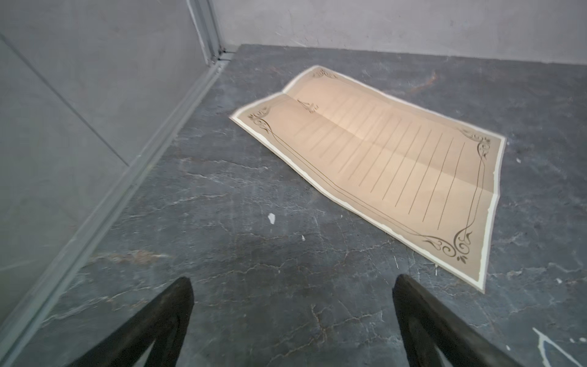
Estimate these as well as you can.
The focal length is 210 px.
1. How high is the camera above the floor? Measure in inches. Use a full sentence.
The lens's height over the floor is 6.9 in.
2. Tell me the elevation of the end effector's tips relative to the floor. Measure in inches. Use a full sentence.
To bring its tips level with the floor, the hand must descend 2.8 in.
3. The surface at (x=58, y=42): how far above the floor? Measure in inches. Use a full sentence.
Measured up from the floor, the surface at (x=58, y=42) is at 3.7 in.
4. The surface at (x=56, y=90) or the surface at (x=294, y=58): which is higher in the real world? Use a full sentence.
Of the surface at (x=56, y=90) and the surface at (x=294, y=58), the surface at (x=56, y=90) is higher.
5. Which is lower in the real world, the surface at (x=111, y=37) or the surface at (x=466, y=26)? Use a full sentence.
Of the surface at (x=111, y=37) and the surface at (x=466, y=26), the surface at (x=466, y=26) is lower.
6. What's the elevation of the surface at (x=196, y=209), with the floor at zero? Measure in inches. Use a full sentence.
Relative to the floor, the height of the surface at (x=196, y=209) is 0.0 in.
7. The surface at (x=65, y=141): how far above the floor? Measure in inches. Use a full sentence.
Measured up from the floor, the surface at (x=65, y=141) is at 1.1 in.
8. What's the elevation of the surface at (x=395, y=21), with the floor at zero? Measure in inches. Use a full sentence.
The surface at (x=395, y=21) is 1.4 in above the floor.
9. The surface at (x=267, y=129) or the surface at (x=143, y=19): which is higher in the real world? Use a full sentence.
Of the surface at (x=267, y=129) and the surface at (x=143, y=19), the surface at (x=143, y=19) is higher.
